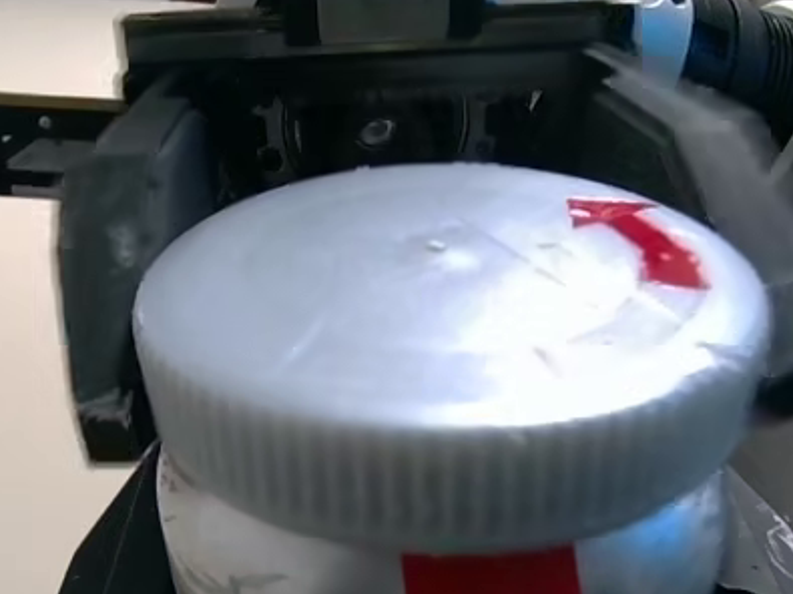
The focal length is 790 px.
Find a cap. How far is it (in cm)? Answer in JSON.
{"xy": [440, 358], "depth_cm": 6.7}
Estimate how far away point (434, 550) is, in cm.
6.5
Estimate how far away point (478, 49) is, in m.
0.14
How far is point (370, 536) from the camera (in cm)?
6.5
